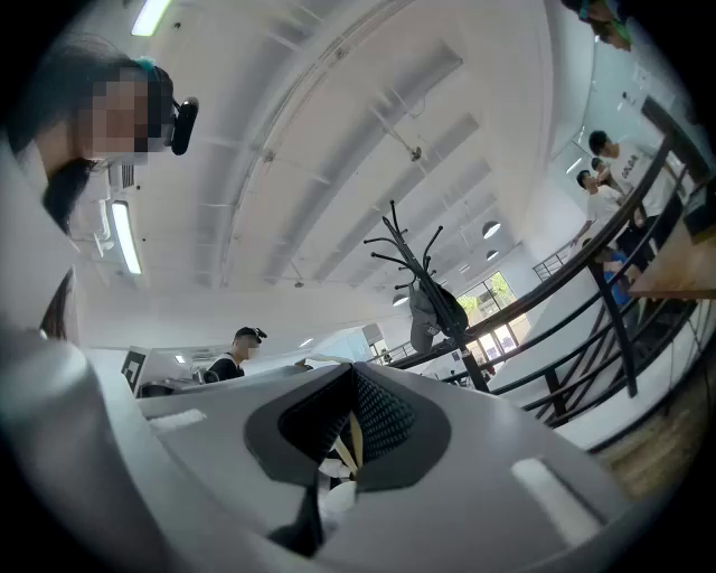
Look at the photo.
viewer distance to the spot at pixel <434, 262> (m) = 5.8
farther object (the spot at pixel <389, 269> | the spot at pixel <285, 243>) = spot at pixel <389, 269>
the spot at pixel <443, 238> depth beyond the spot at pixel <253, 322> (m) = 1.2
